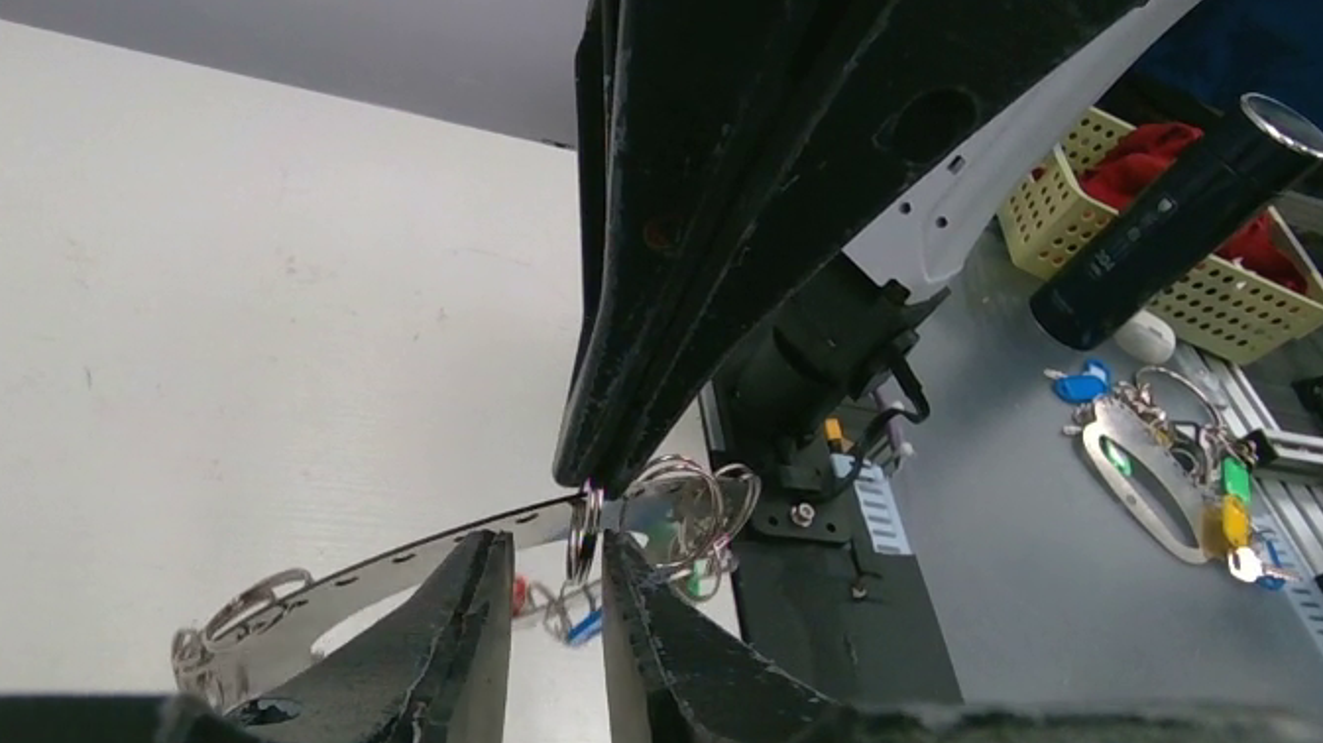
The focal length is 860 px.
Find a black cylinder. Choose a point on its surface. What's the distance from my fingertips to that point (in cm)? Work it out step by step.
Where the fingertips would meet: at (554, 552), depth ≈ 14.9 cm
Black cylinder: at (1261, 148), depth ≈ 58.1 cm
Forward = object depth − fingertip depth = 58.1 − 14.9 = 43.2 cm
Right of the fingertips ≈ 48.3 cm
Down from the fingertips ≈ -22.4 cm
Distance = √(forward² + right² + down²) = √(43.2² + 48.3² + (-22.4)²) = 68.6 cm
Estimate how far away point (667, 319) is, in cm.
11.9
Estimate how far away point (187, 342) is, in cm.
45.6
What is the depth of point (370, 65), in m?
0.639
